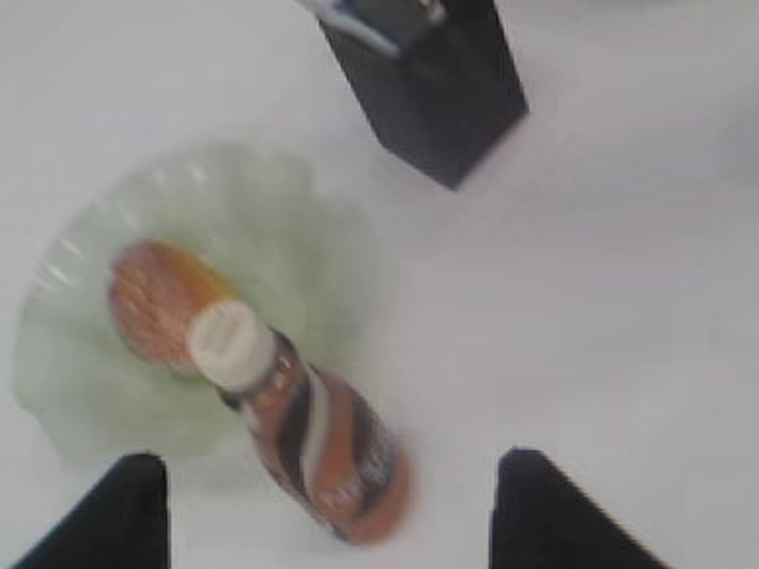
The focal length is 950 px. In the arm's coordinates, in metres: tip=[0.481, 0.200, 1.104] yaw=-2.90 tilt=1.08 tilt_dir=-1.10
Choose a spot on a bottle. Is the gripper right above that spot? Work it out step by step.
Bottle: at (310, 447)
Going straight down, the gripper lands: below the picture
Error right in the picture ~ -0.102 m
Error up in the picture ~ 0.145 m
Picture right, in the arm's axes = (cos(yaw), sin(yaw)) = (cos(-2.90), sin(-2.90)) = (-0.971, -0.239)
Picture up, in the arm's axes = (-sin(yaw), cos(yaw)) = (0.239, -0.971)
Move = error right * picture right + error up * picture up = -0.102 * (-0.971, -0.239) + 0.145 * (0.239, -0.971) = (0.134, -0.116) m
Target = tip + move = (0.481, 0.200) + (0.134, -0.116) = (0.615, 0.084) m
Length of the move = sqrt(0.134**2 + (-0.116)**2) = 0.177 m
Lined up (within 0.02 m)? 0.177 >= 0.02, so no
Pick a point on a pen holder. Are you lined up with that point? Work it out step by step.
Pen holder: at (436, 67)
Going straight down, the gripper lands: below the picture
Error right in the picture ~ -0.031 m
Error up in the picture ~ 0.361 m
Picture right, in the arm's axes = (cos(yaw), sin(yaw)) = (cos(-2.90), sin(-2.90)) = (-0.971, -0.239)
Picture up, in the arm's axes = (-sin(yaw), cos(yaw)) = (0.239, -0.971)
Move = error right * picture right + error up * picture up = -0.031 * (-0.971, -0.239) + 0.361 * (0.239, -0.971) = (0.116, -0.343) m
Target = tip + move = (0.481, 0.200) + (0.116, -0.343) = (0.597, -0.143) m
Length of the move = sqrt(0.116**2 + (-0.343)**2) = 0.362 m
Lined up (within 0.02 m)? 0.362 >= 0.02, so no
